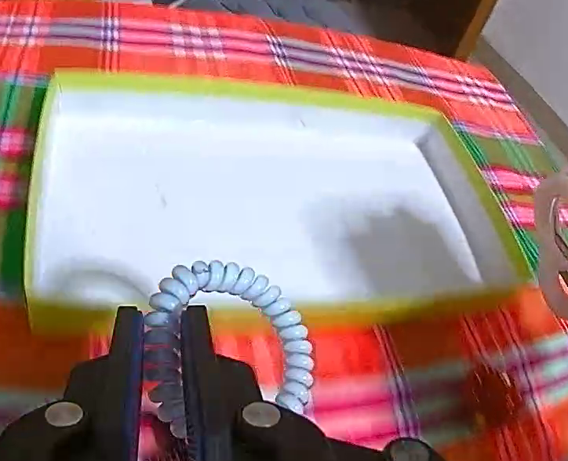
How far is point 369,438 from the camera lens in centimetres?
21.1

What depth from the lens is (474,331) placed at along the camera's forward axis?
0.899 ft

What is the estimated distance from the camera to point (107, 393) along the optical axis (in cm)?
8.2

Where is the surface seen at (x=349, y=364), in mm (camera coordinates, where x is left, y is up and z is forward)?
(-34, -65, 231)

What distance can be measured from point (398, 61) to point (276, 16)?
0.496 metres

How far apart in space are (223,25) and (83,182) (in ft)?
0.723

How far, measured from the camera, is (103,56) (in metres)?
0.316

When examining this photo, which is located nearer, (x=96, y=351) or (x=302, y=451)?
(x=302, y=451)

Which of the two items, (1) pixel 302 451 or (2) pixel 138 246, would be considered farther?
(2) pixel 138 246

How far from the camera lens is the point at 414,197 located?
1.074ft

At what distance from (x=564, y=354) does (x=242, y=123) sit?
0.277 meters

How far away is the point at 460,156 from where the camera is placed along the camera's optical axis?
333mm

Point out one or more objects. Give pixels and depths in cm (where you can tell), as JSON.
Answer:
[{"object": "clip", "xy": [562, 253], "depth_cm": 20.6}, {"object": "light blue spiral hair tie", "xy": [249, 281]}]

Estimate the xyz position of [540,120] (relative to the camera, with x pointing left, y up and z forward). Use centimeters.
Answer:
(-110.1, 41.8, 177.9)

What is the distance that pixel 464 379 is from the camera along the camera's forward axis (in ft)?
0.820

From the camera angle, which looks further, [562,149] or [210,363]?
[562,149]

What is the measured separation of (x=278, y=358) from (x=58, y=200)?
135 millimetres

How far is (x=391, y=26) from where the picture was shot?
1.874 metres
